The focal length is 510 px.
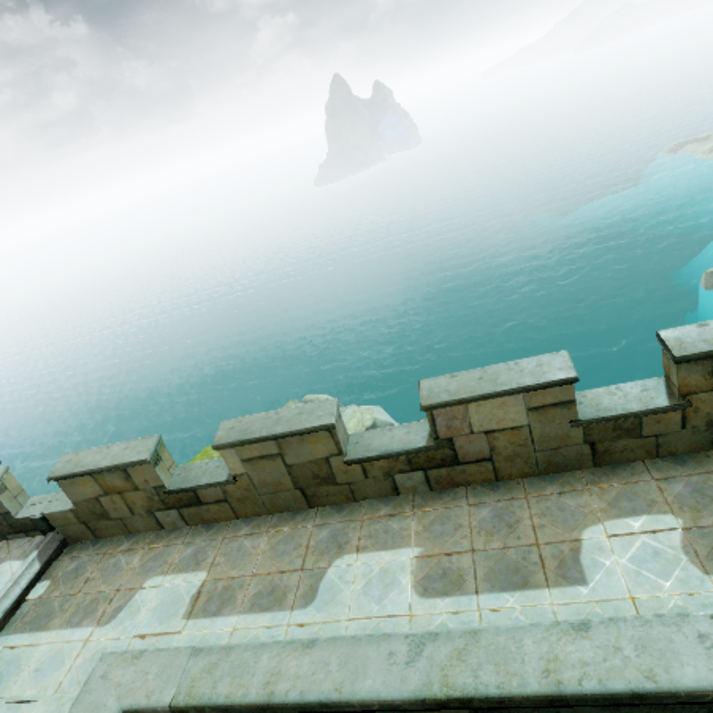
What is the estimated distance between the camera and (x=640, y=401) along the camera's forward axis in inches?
305

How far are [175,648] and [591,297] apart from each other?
67.4 metres

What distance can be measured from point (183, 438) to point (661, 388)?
208ft

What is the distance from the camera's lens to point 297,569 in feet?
26.7

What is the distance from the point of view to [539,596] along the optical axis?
6513mm

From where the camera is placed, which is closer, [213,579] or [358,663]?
[358,663]

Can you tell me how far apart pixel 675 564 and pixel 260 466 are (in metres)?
6.39

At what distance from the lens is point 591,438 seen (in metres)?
7.98

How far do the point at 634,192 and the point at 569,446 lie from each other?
82274 mm

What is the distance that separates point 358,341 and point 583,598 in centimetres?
7400

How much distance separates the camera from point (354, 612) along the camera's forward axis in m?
7.08

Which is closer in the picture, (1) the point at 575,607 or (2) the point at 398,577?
(1) the point at 575,607

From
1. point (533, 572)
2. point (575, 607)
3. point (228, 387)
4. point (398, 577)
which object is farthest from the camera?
point (228, 387)

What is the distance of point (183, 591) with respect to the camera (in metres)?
8.42

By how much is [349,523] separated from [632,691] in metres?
4.86

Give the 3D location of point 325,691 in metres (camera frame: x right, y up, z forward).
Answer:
(-0.36, -3.84, 5.58)

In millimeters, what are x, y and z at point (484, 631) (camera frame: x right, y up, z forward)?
(1451, -3165, 5685)

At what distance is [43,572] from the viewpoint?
32.8ft

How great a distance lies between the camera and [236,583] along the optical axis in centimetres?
826

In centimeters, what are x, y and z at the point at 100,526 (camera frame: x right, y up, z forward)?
(-542, -362, 1036)

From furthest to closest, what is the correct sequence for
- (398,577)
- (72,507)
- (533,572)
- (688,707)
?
(72,507)
(398,577)
(533,572)
(688,707)

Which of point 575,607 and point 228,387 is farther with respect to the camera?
point 228,387

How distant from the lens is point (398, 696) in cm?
530
